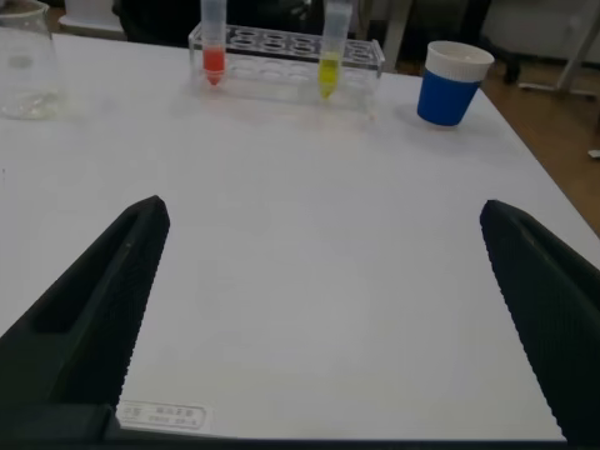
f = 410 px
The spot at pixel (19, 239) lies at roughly 301 mm from the camera.
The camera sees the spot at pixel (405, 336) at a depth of 275 mm.
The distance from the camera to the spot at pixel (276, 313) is 278 mm.
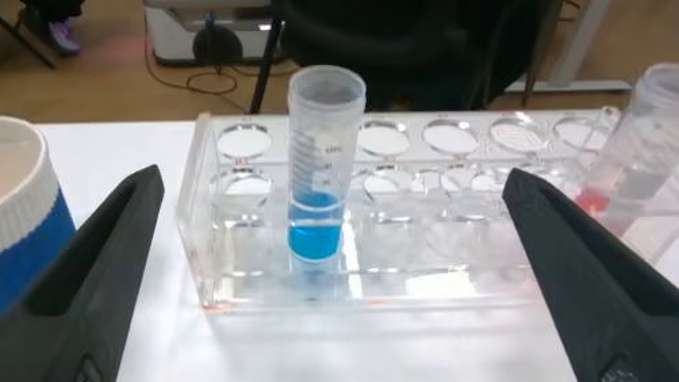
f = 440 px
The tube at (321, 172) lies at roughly 180 mm from the camera.
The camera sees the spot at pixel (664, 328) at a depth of 80 mm.
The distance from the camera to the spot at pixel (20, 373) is 66 mm.
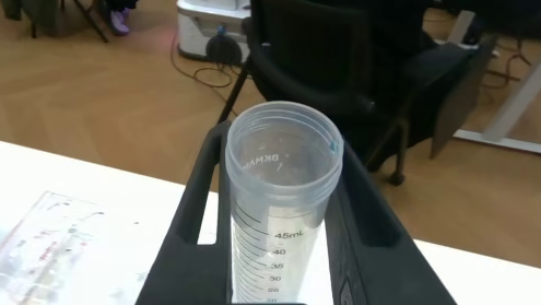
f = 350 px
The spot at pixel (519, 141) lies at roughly 1673 mm from the camera.
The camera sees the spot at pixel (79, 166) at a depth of 420 mm.
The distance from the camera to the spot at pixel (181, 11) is 1786 mm.
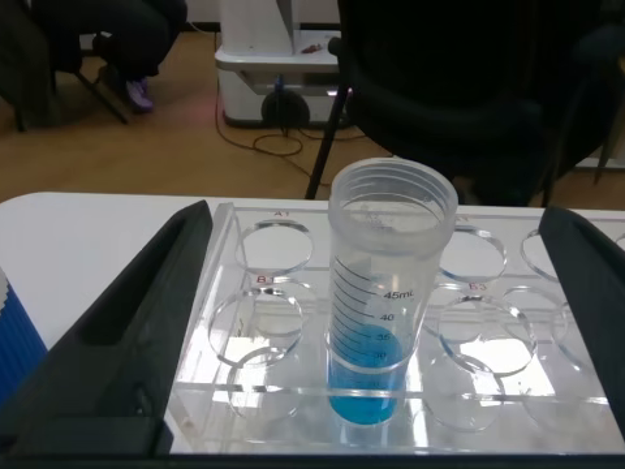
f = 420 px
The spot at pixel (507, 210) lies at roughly 270 mm from the camera.
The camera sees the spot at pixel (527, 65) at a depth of 648 mm.
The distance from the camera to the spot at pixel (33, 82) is 1732 mm.
